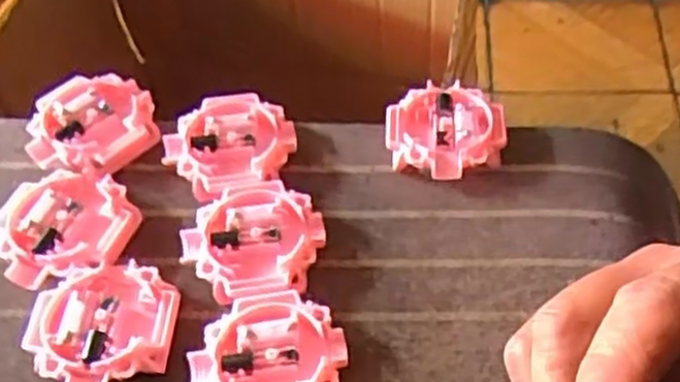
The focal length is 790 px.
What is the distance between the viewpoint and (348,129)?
1.209 feet

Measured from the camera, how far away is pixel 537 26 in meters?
1.38

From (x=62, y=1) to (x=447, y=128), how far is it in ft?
2.16

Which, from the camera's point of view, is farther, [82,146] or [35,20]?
[35,20]

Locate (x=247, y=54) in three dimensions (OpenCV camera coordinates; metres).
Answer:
(-0.097, -0.150, 0.896)

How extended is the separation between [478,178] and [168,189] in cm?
13.5

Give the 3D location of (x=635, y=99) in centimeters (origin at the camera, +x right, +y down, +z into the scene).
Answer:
(49.0, -15.1, 125.4)

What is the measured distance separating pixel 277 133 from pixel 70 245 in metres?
0.10

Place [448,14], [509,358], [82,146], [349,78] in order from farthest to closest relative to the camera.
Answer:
1. [349,78]
2. [448,14]
3. [82,146]
4. [509,358]

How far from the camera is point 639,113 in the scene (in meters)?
1.24

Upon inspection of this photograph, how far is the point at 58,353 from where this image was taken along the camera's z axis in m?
0.30

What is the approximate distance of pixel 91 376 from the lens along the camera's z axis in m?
0.30

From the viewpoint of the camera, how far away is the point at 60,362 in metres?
0.30

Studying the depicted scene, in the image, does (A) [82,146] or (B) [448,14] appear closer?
(A) [82,146]

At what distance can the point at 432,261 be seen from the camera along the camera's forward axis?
32.0 centimetres

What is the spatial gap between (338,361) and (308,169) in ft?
0.33

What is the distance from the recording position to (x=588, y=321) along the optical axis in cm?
21.2

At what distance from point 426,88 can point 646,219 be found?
11.6 cm

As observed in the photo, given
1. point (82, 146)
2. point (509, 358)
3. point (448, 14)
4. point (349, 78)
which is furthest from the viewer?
point (349, 78)

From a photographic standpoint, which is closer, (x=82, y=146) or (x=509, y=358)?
(x=509, y=358)

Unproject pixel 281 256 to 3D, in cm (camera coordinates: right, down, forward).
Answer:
(-2.2, 2.6, 31.3)

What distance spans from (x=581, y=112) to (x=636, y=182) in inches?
38.03

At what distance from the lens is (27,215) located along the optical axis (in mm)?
339
